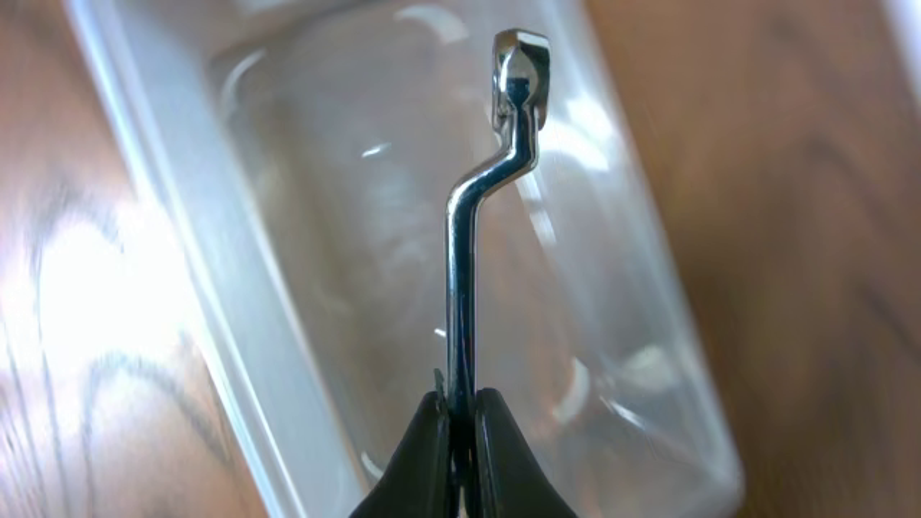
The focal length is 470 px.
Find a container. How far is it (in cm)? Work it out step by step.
Position in the image: (298, 107)
Opposite edges: (204, 322), (640, 175)
Size in the image = sqrt((640 - 204)^2 + (322 - 175)^2) = 460 px
Physical size: about 28.2 cm
Depth = focal length * physical size / size in the image = 470 * 28.2 / 460 = 28.8 cm
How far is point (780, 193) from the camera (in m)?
0.315
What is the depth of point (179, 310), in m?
0.265
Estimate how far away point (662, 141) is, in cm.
30.6
